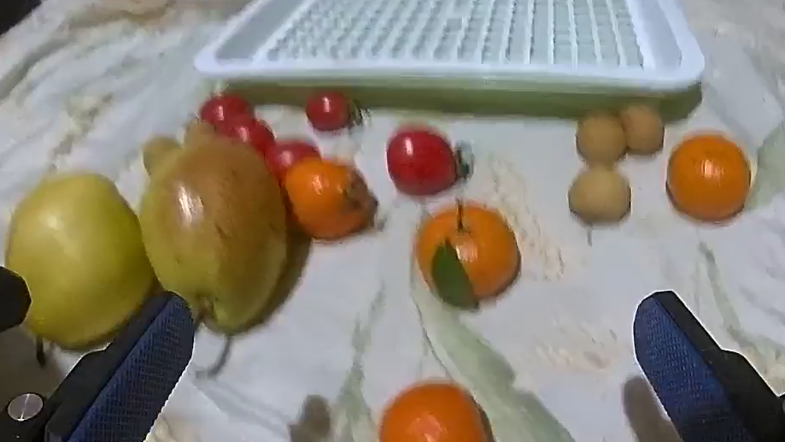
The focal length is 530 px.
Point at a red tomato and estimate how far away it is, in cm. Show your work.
Position in the image: (425, 163)
Endpoints: (427, 128), (427, 194)
Span in the image = 194 − 128 = 66 px
True span ≈ 3.0 cm
Distance from the camera = focal length × true span ÷ span in the image = 530 × 3.0 ÷ 66 = 24.1 cm
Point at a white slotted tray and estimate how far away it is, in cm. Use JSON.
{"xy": [544, 13], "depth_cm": 37.7}
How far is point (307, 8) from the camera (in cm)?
44.1
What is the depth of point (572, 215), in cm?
22.5
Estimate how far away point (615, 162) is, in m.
0.25
